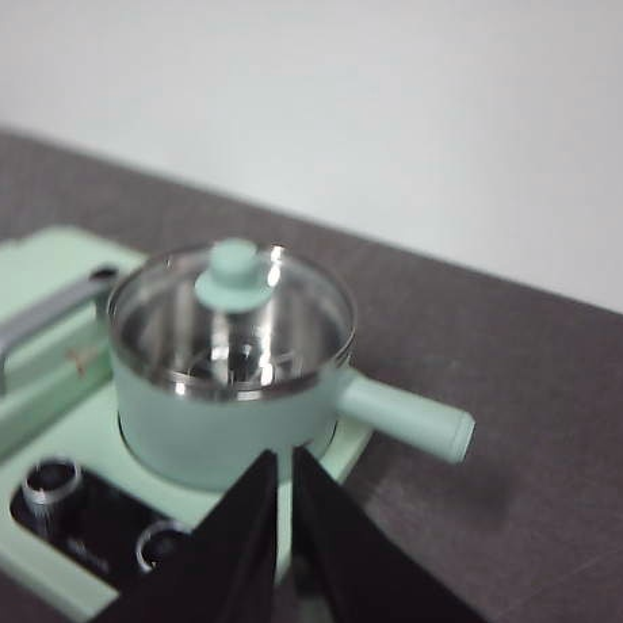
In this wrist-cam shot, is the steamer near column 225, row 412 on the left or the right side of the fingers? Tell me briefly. The steamer near column 225, row 412? left.
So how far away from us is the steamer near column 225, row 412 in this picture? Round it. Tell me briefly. 34 centimeters or so.
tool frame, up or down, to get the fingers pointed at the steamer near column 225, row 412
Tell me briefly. Move the gripper down.
